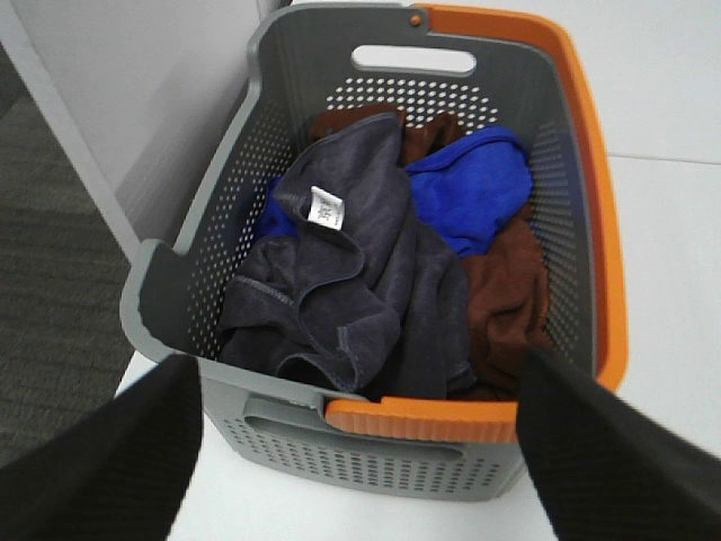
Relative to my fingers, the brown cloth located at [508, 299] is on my right.
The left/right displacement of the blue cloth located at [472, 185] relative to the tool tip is 4.2 in to the right.
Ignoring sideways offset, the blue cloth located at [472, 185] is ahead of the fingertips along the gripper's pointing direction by 14.9 in.
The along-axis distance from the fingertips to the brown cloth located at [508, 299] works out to 10.5 in.
